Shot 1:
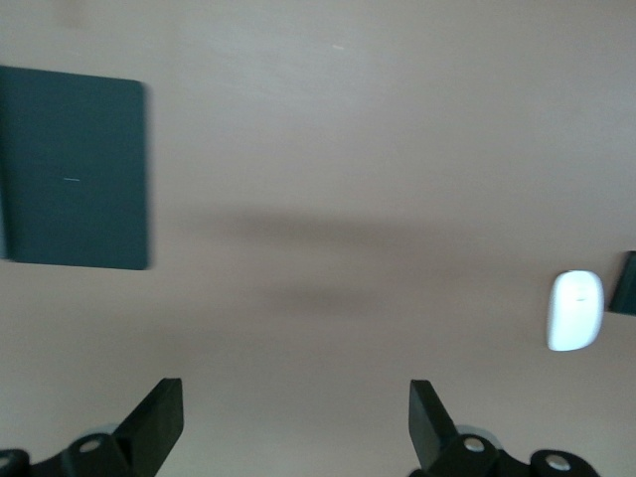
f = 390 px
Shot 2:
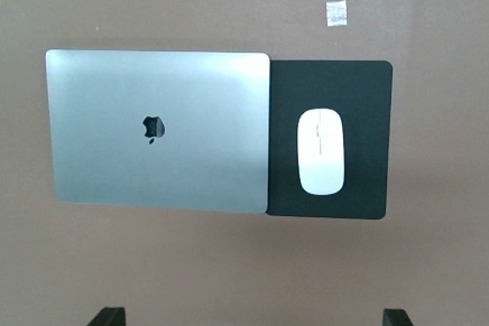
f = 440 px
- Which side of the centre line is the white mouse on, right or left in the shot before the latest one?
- right
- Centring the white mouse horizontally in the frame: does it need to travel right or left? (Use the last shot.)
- left
